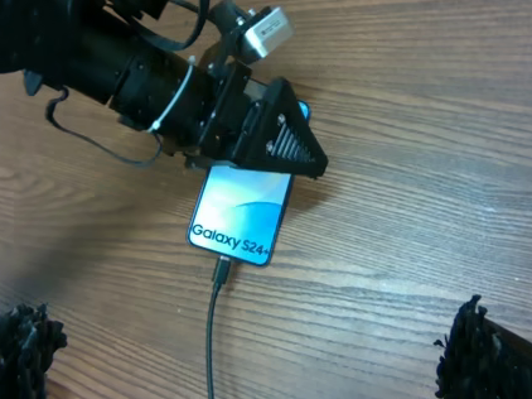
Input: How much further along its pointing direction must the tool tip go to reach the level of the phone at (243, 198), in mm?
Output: Looks like 244 mm.
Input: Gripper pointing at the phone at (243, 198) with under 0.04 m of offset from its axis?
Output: no
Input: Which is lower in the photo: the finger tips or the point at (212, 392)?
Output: In the photo, the point at (212, 392) appears lower than the finger tips.
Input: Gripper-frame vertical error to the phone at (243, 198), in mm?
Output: It's 91 mm down in the gripper's frame.
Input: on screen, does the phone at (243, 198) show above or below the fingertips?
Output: The phone at (243, 198) appears above the fingertips in the 2D image.
